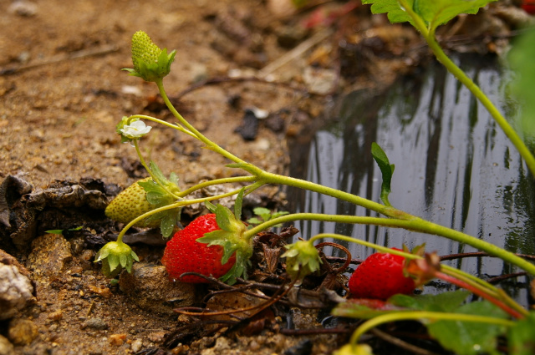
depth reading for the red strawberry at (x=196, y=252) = 13.1 inches
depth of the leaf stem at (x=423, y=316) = 10.6 inches
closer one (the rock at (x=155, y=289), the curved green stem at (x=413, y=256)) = The curved green stem
